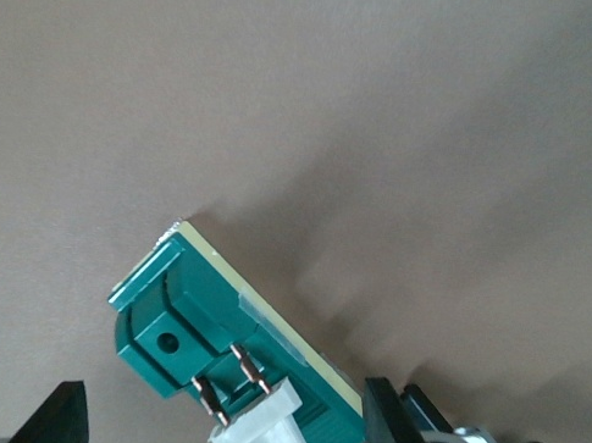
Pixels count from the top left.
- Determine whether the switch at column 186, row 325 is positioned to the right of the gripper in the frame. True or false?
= false
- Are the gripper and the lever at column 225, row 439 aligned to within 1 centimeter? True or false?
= false
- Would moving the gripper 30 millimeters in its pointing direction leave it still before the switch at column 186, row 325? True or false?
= false
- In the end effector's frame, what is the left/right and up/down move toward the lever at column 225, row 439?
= left 2 millimeters / down 28 millimeters
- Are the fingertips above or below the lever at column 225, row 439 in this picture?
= above
